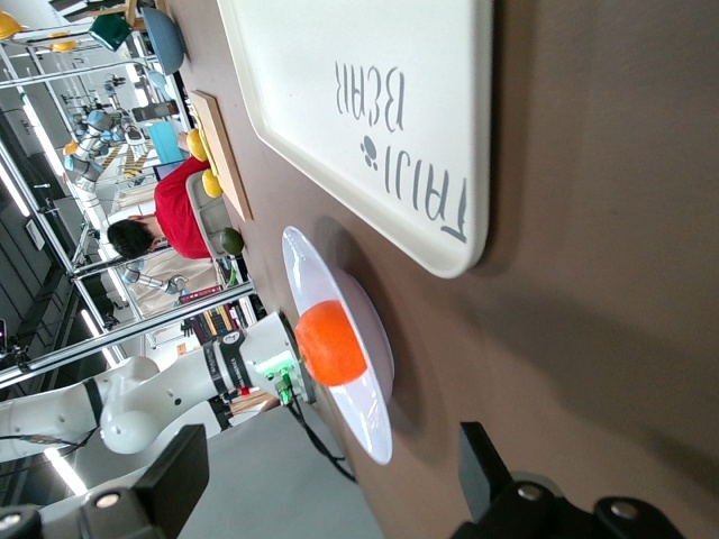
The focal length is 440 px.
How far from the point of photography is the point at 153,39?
914 mm

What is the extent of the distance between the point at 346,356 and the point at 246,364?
0.614m

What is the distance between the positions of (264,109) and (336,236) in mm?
164

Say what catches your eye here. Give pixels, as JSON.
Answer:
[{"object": "plate", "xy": [378, 421]}]

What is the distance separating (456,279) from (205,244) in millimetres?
2043

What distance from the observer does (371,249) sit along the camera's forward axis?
1.030 feet

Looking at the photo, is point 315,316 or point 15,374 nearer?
point 315,316

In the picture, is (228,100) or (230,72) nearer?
(230,72)

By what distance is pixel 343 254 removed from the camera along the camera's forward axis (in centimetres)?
38.3

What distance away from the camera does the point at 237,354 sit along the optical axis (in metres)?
0.908

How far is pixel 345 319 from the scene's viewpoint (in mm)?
353

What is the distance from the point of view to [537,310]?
0.550 ft

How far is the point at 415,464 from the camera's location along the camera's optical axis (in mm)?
410

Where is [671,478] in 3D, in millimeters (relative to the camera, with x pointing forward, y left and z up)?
(136, -98, -66)

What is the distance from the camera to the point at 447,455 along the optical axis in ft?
1.037

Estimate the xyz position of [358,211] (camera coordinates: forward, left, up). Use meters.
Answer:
(0.267, 0.002, 0.036)

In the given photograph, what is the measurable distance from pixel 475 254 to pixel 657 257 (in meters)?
0.071

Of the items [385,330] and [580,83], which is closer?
[580,83]
